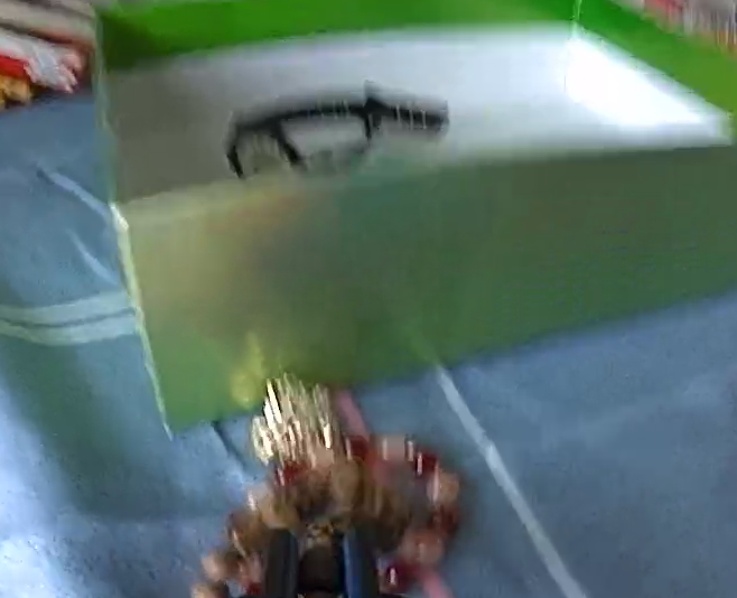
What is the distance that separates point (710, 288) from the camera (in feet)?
0.794

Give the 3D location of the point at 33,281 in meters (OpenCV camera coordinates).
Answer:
(-0.128, -0.009, 0.242)

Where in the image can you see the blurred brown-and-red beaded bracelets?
(406,492)

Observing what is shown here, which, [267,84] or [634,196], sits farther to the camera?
[267,84]

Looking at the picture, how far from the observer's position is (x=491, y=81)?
36.9cm

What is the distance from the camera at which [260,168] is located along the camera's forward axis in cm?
28.0

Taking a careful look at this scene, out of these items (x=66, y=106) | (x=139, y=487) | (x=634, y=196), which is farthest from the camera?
(x=66, y=106)

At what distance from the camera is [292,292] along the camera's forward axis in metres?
0.171

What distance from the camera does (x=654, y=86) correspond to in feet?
1.106

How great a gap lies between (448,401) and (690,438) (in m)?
0.077

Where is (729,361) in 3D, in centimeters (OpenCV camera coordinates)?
(12.9, 1.9, 22.1)

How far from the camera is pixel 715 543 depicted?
0.535ft

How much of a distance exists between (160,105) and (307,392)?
190 millimetres

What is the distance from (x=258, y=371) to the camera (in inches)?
7.24

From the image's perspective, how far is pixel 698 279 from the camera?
0.235m

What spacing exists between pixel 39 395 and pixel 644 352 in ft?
0.644

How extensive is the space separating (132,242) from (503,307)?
11.0cm

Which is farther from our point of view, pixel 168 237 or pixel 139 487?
pixel 139 487
